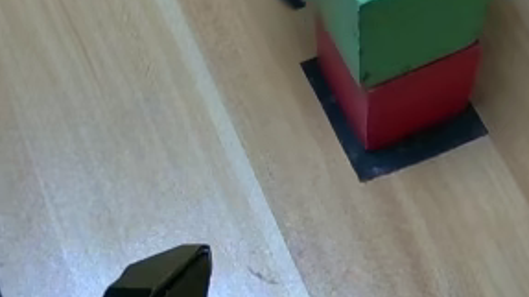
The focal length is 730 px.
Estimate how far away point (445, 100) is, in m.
0.25
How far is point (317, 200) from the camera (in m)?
0.25
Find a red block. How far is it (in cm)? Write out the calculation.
Position in the image: (399, 107)
Opposite edges: (329, 81), (467, 102)
Size in the image = sqrt((467 - 329)**2 + (102 - 81)**2) = 140 px
Physical size ~ 4.9 cm
Depth = focal length * physical size / size in the image = 730 * 4.9 / 140 = 25.6 cm
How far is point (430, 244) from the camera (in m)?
0.24
